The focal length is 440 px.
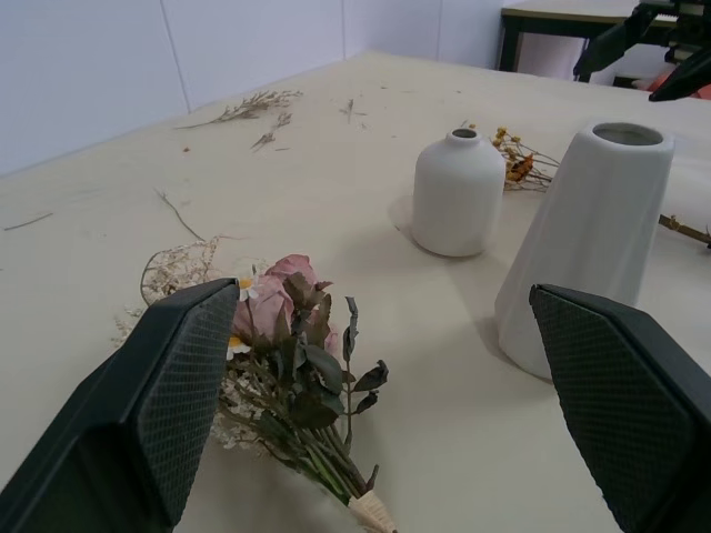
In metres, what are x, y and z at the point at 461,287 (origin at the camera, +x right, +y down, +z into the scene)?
(0.082, 0.014, 0.334)

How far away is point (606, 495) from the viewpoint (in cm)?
7.4

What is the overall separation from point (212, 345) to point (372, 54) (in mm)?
1013

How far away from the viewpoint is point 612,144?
0.675ft

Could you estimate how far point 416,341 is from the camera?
29.1cm

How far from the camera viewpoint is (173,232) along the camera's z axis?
1.345 ft

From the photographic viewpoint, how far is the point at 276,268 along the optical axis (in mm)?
248

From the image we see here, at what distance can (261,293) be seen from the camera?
227 mm

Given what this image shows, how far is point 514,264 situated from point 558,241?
4.1 centimetres

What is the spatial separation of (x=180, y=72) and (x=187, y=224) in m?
0.361

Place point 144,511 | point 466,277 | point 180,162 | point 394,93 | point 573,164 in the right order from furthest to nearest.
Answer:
point 394,93
point 180,162
point 466,277
point 573,164
point 144,511

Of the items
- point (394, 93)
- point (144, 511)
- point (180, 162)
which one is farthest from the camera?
point (394, 93)

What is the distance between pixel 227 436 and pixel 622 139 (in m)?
0.255

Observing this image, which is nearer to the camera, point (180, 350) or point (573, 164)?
point (180, 350)

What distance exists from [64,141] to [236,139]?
224 millimetres

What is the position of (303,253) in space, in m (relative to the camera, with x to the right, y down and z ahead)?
(-0.042, -0.012, 0.377)

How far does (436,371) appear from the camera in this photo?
0.270 m

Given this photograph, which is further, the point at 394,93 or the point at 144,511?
the point at 394,93

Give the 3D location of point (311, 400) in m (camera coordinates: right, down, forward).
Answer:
(-0.020, 0.062, 0.207)

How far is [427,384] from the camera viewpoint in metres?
0.262

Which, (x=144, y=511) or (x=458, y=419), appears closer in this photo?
(x=144, y=511)

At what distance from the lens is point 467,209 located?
0.340 m
